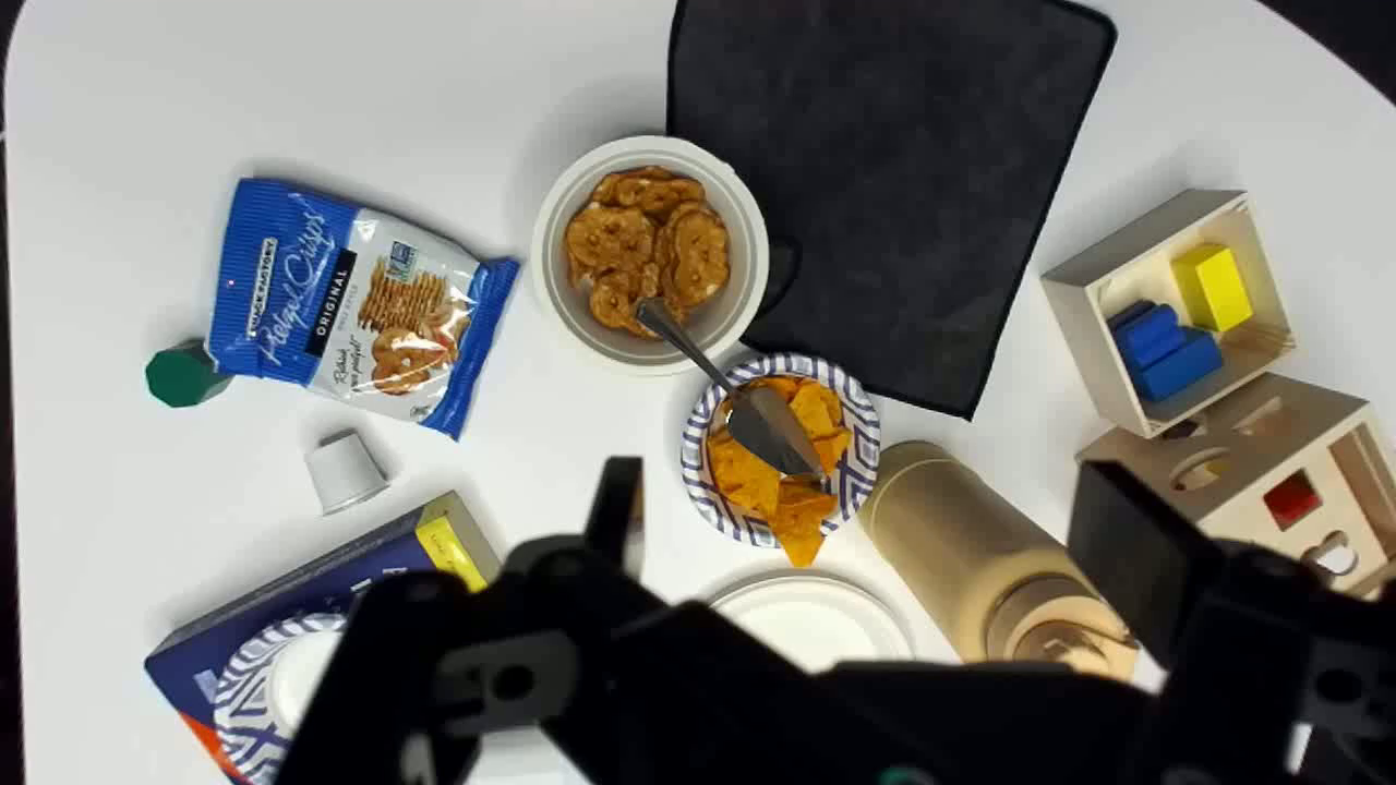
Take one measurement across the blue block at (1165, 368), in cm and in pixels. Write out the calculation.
Physical span ≈ 6.6 cm
Edge pixels: (1136, 385), (1214, 340)
Apparent span = √((1214 − 1136)² + (385 − 340)²) = 90 px
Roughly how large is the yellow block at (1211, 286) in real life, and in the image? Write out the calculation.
Physical span ≈ 6.8 cm
Edge pixels: (1197, 247), (1227, 329)
Apparent span = √((1227 − 1197)² + (329 − 247)²) = 87 px
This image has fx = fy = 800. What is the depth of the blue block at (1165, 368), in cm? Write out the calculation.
Depth = focal length × physical span / apparent span = 800 × 6.6 / 90 = 58.7 cm
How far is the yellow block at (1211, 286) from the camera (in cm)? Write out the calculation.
Depth = focal length × physical span / apparent span = 800 × 6.8 / 87 = 62.5 cm
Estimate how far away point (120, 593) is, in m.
0.595
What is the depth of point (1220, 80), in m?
0.591
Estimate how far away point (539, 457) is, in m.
0.600
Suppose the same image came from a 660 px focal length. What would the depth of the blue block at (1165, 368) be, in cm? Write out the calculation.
Depth = focal length × physical span / apparent span = 660 × 6.6 / 90 = 48.4 cm
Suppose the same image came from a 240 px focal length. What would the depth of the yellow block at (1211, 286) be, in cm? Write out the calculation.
Depth = focal length × physical span / apparent span = 240 × 6.8 / 87 = 18.8 cm
